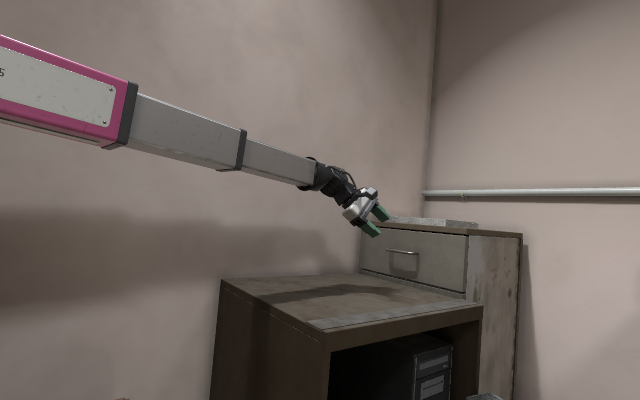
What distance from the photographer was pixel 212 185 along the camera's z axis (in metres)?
0.980

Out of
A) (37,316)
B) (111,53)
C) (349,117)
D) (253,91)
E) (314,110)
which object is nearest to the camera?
(37,316)

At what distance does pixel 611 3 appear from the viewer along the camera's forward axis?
1.090 meters

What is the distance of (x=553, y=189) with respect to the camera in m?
1.147

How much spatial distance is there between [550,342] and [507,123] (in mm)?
793

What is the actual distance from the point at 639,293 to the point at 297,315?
39.46 inches

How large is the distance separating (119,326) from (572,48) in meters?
1.629

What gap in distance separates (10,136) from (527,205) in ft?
4.931

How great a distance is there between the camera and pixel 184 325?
93.6cm

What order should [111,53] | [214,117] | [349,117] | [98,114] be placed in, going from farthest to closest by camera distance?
[349,117] → [214,117] → [111,53] → [98,114]

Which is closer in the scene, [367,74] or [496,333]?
[496,333]

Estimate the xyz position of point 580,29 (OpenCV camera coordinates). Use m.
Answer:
(0.882, -0.578, 1.151)

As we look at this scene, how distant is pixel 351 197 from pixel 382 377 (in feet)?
1.621

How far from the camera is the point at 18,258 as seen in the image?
2.389ft

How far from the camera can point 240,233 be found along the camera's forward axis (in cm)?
103.3

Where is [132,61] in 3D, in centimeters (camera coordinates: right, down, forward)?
(-47.2, -34.9, 85.5)

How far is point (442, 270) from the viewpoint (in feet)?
3.376

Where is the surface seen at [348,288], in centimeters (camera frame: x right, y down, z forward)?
(8.4, 26.0, 99.6)

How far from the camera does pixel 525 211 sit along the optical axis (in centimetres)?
123.2

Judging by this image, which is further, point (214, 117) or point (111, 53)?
point (214, 117)

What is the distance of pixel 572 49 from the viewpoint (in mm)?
1164

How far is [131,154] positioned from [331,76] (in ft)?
2.389

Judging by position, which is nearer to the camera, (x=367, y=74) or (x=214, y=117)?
(x=214, y=117)
